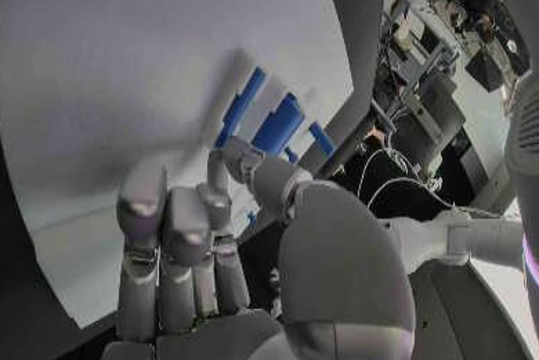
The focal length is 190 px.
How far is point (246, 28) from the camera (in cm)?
8.3
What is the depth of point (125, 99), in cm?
6.7
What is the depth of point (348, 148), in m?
1.345
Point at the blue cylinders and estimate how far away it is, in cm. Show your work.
Location: (278, 123)
Endpoints: (266, 116), (293, 134)
Apparent size = sqrt((293 - 266)^2 + (134 - 116)^2) = 32 px
True size: about 2.3 cm
Depth = focal length * true size / apparent size = 190 * 2.3 / 32 = 13.7 cm
